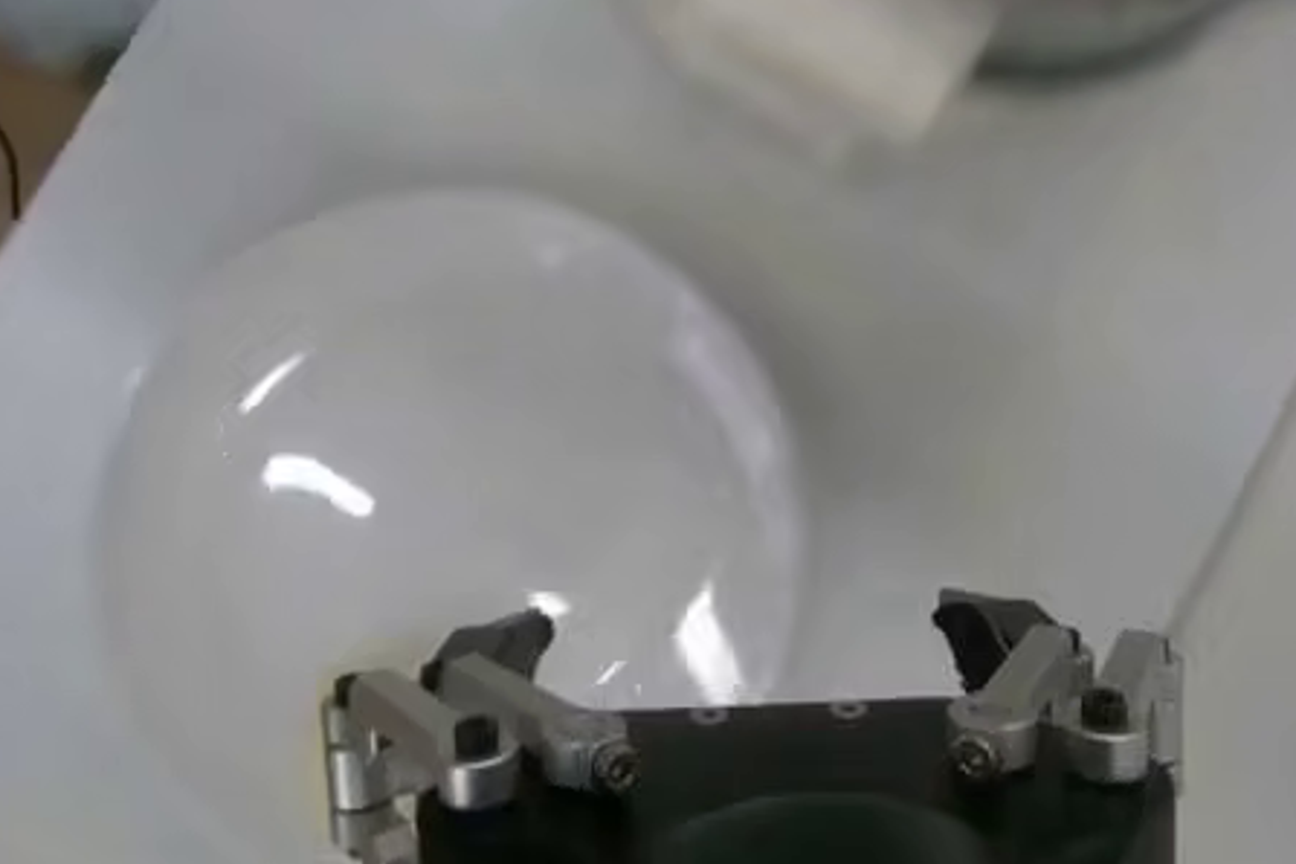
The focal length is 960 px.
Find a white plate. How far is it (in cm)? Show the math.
Pixel: (459, 421)
Edge pixels: (106, 609), (763, 380)
Apparent size = sqrt((763 - 106)**2 + (609 - 380)**2) = 696 px
Physical size ~ 31.1 cm
Distance from the camera = focal length * physical size / apparent size = 960 * 31.1 / 696 = 42.9 cm
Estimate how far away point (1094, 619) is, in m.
0.52
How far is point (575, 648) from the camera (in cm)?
46.1
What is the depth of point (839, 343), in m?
0.49
